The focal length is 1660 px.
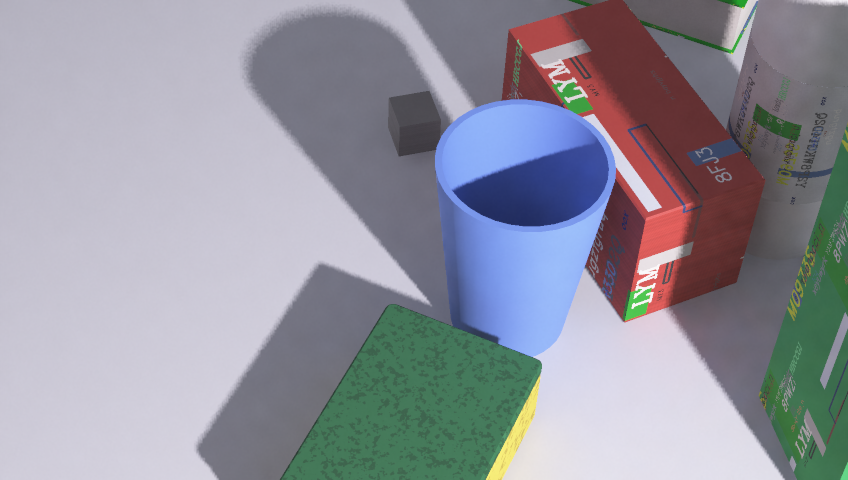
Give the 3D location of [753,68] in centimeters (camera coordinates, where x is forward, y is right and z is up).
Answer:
(72.9, 14.5, 7.5)

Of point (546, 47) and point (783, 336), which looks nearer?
point (783, 336)

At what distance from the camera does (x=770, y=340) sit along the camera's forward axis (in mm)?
764

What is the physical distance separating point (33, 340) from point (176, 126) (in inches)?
5.75

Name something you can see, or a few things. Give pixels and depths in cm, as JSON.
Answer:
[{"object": "box", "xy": [659, 152], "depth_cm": 73.8}, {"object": "cube", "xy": [414, 123], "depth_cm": 81.7}]

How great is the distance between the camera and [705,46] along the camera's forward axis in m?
0.89

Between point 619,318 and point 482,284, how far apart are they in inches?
3.65

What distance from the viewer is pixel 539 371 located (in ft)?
2.30

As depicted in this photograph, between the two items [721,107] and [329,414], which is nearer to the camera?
[329,414]

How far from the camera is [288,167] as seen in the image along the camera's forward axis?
2.703 ft

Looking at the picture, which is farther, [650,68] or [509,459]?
[650,68]

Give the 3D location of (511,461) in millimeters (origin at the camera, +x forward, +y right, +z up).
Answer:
(716, 38, -96)

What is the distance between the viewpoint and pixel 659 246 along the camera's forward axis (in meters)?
0.73

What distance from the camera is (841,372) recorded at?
0.65 metres

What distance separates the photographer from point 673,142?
2.435 ft

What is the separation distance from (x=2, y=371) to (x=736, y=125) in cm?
34.9

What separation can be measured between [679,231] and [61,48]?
0.35 meters

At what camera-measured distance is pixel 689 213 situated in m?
0.72
